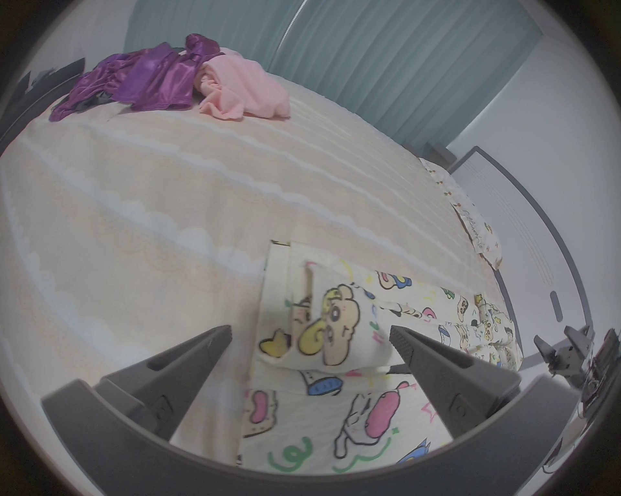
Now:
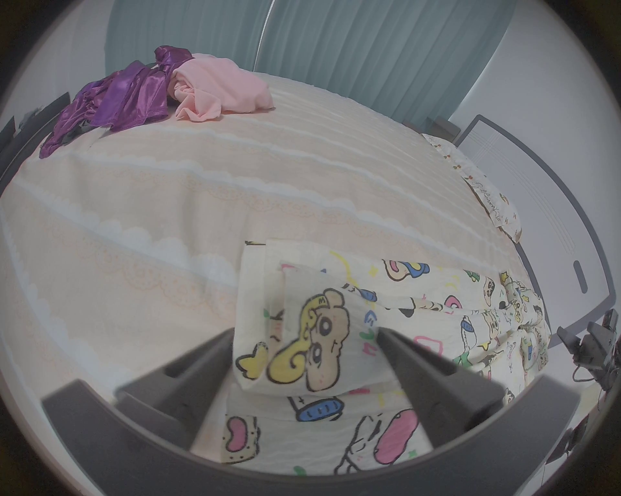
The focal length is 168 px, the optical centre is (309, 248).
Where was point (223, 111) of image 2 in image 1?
[245, 113]
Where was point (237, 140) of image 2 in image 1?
[257, 145]
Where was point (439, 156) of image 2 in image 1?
[432, 182]
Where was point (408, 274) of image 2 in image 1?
[395, 285]
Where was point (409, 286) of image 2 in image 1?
[395, 294]
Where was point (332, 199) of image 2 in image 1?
[338, 214]
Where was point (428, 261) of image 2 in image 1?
[411, 276]
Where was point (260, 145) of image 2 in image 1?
[277, 154]
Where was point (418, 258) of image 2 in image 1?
[403, 273]
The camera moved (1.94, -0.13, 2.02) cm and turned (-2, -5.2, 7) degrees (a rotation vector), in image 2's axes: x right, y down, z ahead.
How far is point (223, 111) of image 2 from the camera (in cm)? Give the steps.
In image 1: (245, 113)
Lens distortion: too large to triangulate
Depth ≈ 19.8 cm
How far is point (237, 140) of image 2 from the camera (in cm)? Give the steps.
In image 1: (257, 145)
Lens distortion: too large to triangulate
Depth ≈ 16.2 cm
